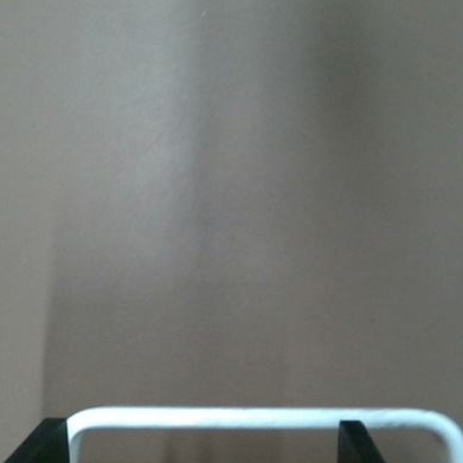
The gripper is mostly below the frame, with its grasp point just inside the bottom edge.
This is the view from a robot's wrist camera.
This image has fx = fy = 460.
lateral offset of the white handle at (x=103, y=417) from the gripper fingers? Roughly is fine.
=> left by 5 centimetres
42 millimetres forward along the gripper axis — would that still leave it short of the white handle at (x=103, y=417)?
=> yes
